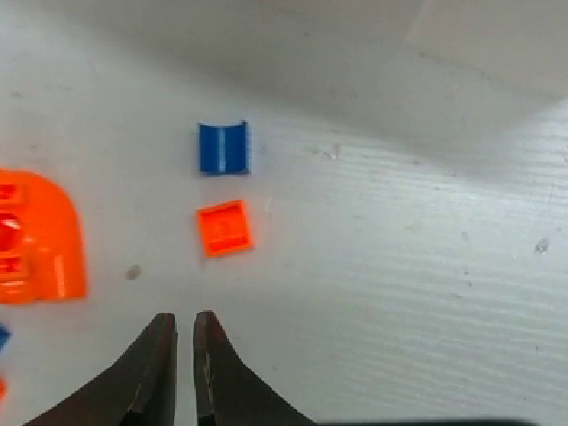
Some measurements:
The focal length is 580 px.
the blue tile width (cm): 1.6
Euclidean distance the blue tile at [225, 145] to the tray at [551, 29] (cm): 9.5
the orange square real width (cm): 1.7
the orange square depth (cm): 18.8
